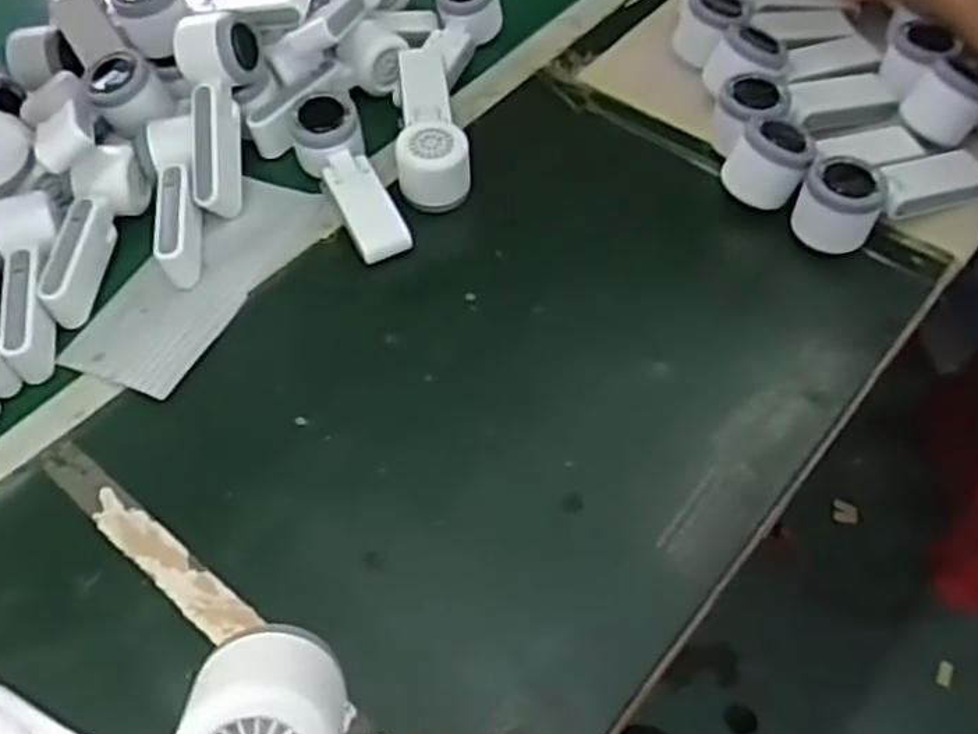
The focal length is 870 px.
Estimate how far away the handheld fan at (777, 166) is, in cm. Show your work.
Edges: (727, 190), (901, 126)
True size ≈ 14.7 cm
Apparent size = √((901 − 727)² + (190 − 126)²) = 185 px
Distance from the camera = focal length × true size ÷ apparent size = 870 × 14.7 ÷ 185 = 69.1 cm
